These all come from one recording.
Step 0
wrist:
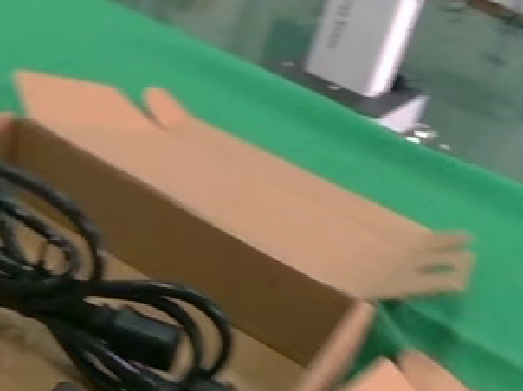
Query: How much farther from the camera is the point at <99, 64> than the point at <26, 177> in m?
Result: 0.39 metres
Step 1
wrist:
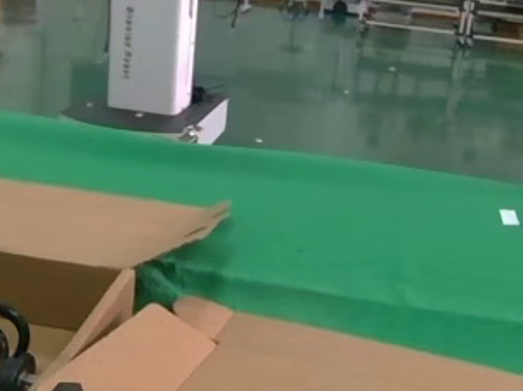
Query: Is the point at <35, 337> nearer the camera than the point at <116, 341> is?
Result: No
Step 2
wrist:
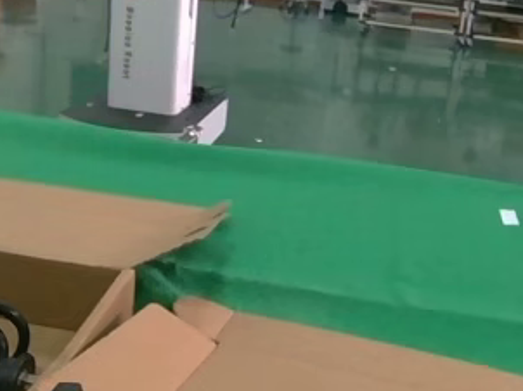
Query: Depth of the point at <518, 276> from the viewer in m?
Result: 0.59 metres
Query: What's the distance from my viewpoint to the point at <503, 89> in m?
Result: 4.52 metres
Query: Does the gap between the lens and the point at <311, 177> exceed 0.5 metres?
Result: Yes
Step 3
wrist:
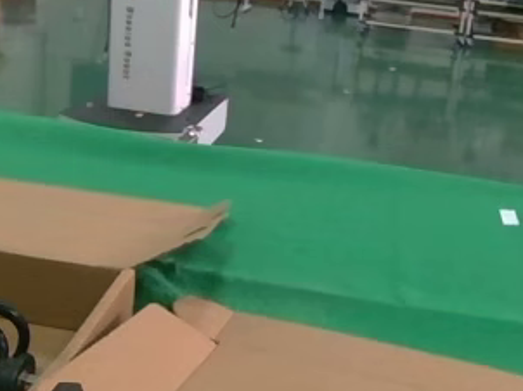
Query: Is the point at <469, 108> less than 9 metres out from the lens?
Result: Yes
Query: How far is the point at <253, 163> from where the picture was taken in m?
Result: 0.78 metres
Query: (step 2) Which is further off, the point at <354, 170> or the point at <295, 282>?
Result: The point at <354, 170>
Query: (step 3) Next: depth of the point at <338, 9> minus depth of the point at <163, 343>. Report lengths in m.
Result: 5.86 metres
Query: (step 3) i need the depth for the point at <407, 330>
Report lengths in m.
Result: 0.50 metres
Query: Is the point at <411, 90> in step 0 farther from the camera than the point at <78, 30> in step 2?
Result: No
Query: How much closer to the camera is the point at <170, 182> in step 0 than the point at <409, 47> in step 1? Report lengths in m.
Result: 4.98 metres
